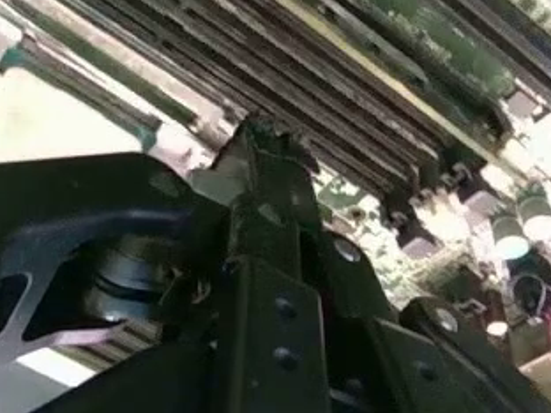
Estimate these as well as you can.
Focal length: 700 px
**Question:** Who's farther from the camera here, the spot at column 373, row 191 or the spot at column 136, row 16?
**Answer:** spot at column 373, row 191

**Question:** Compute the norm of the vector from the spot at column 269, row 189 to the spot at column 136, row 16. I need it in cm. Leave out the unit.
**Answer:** 5.7

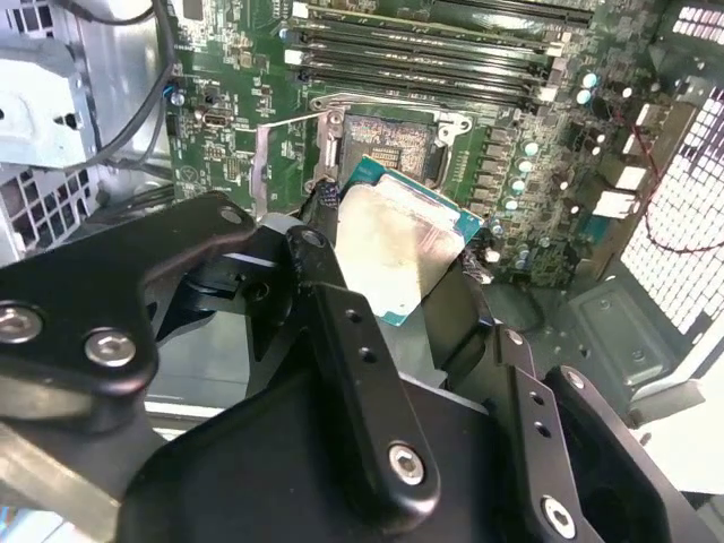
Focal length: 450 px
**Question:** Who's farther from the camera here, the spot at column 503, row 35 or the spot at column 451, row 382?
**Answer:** spot at column 503, row 35

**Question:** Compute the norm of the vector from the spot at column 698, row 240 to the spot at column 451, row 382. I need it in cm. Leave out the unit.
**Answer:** 19.8

